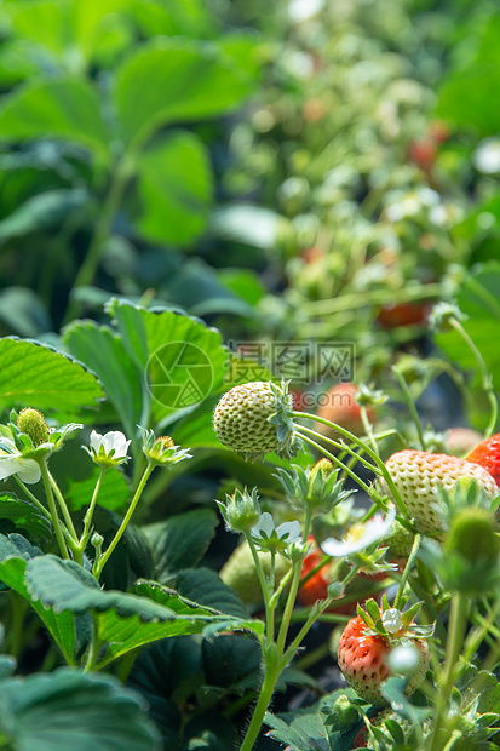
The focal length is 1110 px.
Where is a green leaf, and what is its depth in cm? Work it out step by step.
Pixel: (121, 608)
Edges: (0, 574), (257, 628)
Apparent size = sqrt((257 - 0)^2 + (628 - 574)^2) = 263 px
Real size ≈ 8.0 cm
Depth = focal length * real size / apparent size = 1110 * 8.0 / 263 = 33.8 cm
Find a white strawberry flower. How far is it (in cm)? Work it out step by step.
Pixel: (360, 535)
Edges: (327, 554), (395, 517)
Apparent size = sqrt((395 - 327)^2 + (554 - 517)^2) = 77 px
Real size ≈ 2.5 cm
Depth = focal length * real size / apparent size = 1110 * 2.5 / 77 = 36.0 cm
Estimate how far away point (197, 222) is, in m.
0.739
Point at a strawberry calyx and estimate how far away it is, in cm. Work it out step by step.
Pixel: (394, 621)
Edges: (357, 612), (434, 630)
Apparent size = sqrt((434 - 357)^2 + (630 - 612)^2) = 79 px
Real size ≈ 2.6 cm
Depth = focal length * real size / apparent size = 1110 * 2.6 / 79 = 36.5 cm
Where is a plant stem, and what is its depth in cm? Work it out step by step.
Pixel: (102, 229)
Edges: (67, 322), (130, 155)
Apparent size = sqrt((130 - 67)^2 + (322 - 155)^2) = 178 px
Real size ≈ 10.8 cm
Depth = focal length * real size / apparent size = 1110 * 10.8 / 178 = 67.3 cm
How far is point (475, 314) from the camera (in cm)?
54.8
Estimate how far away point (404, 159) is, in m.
0.776
